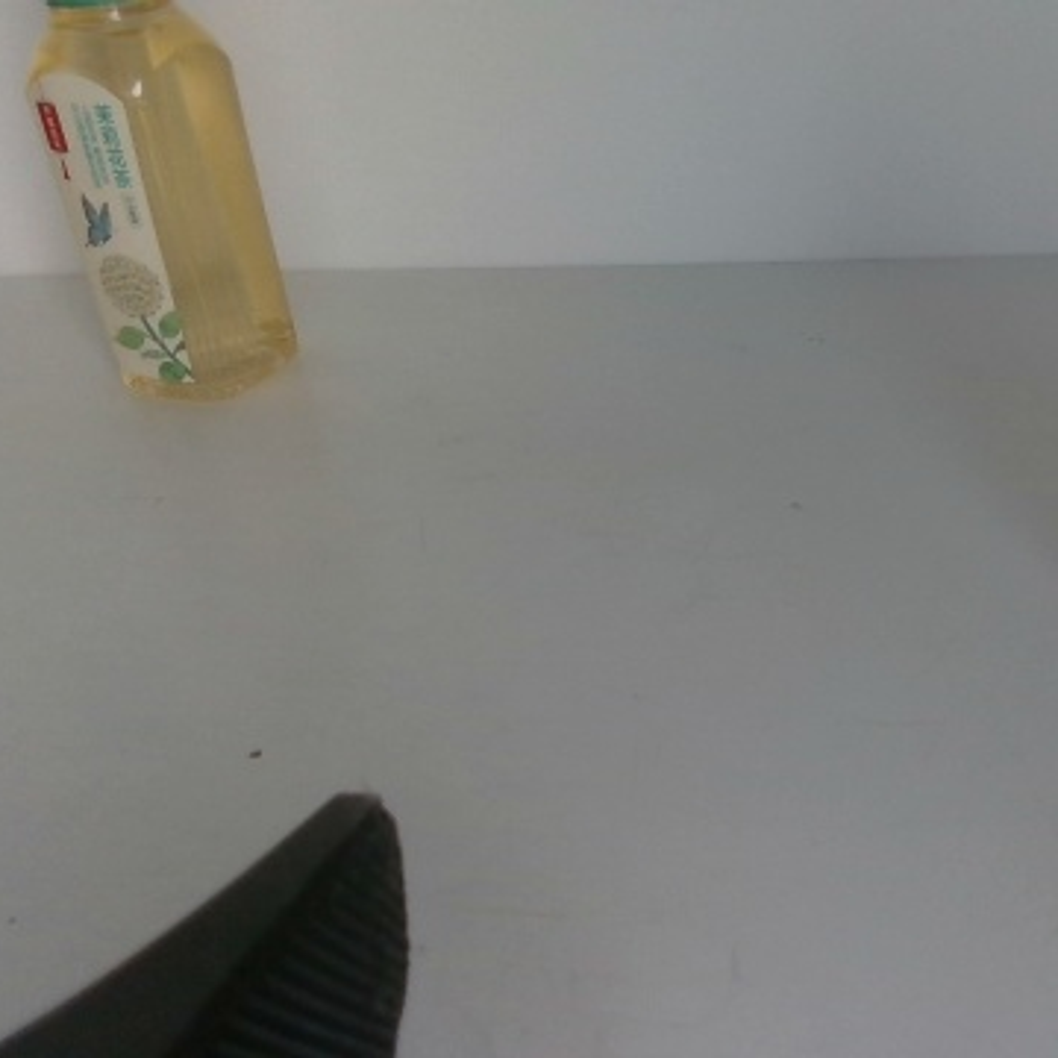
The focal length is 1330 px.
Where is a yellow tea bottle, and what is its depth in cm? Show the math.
Location: (166, 207)
Opposite edges: (67, 217), (255, 170)
Size in pixels = √((255 − 67)² + (217 − 170)²) = 194 px
Actual size ≈ 7.1 cm
Depth = focal length × actual size / size in pixels = 1330 × 7.1 / 194 = 48.7 cm
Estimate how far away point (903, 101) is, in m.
0.577
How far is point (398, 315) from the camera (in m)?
0.594
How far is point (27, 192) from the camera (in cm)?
64.7
